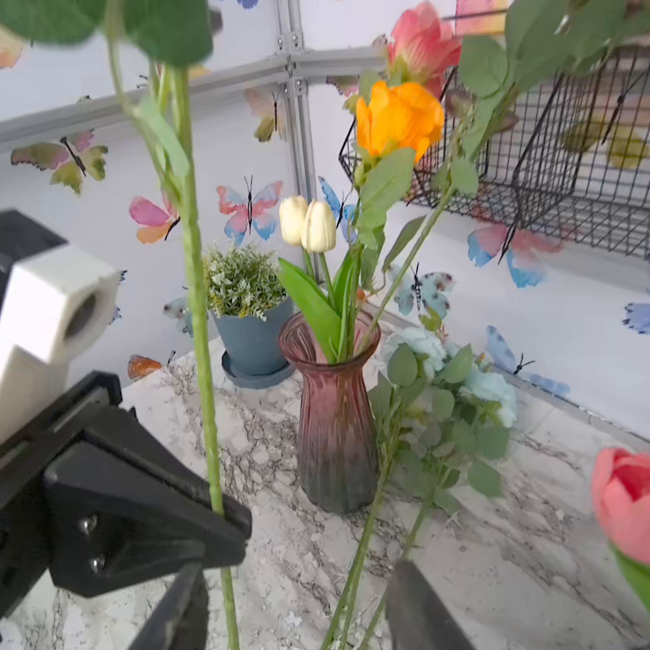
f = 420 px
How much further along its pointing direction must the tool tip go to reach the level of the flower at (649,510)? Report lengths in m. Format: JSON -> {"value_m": 0.049}
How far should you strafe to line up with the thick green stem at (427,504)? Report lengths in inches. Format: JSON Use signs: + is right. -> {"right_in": 6.2}
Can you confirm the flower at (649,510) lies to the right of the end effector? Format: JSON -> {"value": true}
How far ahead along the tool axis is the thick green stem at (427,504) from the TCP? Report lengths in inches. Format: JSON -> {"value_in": 11.7}
